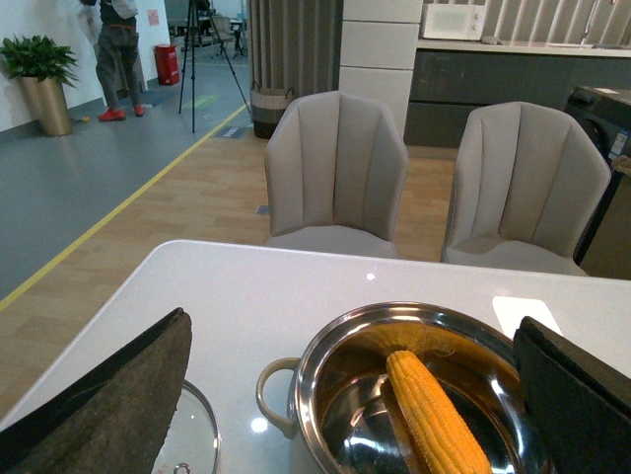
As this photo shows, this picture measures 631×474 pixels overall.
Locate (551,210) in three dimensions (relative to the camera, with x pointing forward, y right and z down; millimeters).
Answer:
(1336, 812, -108)

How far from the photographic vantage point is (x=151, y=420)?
0.08m

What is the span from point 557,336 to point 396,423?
0.38m

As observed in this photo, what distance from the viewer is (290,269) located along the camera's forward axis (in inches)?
29.81

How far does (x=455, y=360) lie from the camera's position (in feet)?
1.43

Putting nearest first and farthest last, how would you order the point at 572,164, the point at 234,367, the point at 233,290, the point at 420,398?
the point at 420,398 < the point at 234,367 < the point at 233,290 < the point at 572,164

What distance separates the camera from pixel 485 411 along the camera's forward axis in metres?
0.42

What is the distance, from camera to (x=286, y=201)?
55.43 inches

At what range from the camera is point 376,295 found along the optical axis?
0.70 m

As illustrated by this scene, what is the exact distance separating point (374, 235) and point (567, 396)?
4.511ft

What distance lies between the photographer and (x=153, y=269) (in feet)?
2.43

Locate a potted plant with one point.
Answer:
(40, 74)

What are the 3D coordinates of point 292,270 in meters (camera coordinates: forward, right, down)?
(0.754, -0.042, 0.053)

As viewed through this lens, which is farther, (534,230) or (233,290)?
(534,230)

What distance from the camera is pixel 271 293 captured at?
0.70 metres

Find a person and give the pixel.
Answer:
[119, 55]

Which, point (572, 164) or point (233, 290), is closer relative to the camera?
point (233, 290)

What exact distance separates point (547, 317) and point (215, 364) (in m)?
0.55

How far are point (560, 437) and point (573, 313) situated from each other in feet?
2.33

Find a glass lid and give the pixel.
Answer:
(188, 439)
